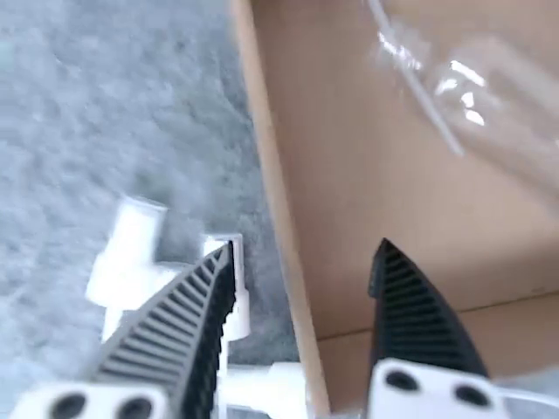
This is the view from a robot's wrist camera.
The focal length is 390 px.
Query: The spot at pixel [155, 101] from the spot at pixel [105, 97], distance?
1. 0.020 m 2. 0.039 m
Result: 1
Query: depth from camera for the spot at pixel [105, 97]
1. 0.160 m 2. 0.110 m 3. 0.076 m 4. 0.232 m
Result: 1
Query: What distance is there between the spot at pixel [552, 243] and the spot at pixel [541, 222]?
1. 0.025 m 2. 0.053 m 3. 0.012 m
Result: 3
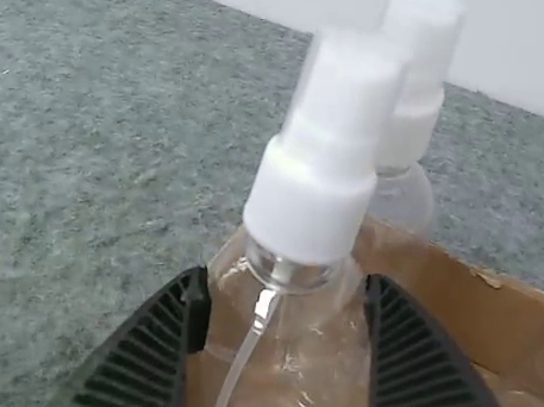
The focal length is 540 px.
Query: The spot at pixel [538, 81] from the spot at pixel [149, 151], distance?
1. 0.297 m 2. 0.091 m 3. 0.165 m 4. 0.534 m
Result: 1
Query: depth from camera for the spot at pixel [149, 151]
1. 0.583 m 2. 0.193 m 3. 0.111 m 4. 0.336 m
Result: 4
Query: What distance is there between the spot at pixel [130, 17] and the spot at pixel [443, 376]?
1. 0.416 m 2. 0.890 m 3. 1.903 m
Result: 1
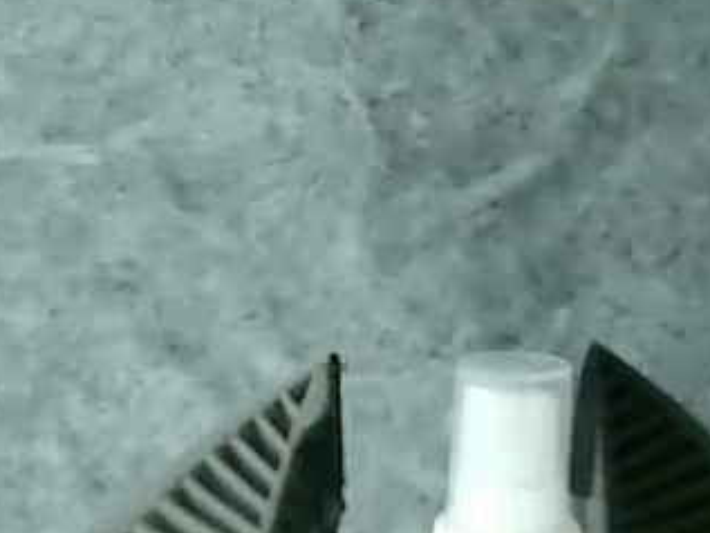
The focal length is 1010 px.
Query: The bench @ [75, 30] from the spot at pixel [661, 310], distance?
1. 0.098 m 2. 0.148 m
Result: 1
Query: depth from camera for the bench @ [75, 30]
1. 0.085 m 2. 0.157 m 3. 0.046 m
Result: 2
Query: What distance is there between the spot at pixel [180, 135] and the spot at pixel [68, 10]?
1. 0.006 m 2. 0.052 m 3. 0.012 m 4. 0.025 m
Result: 4
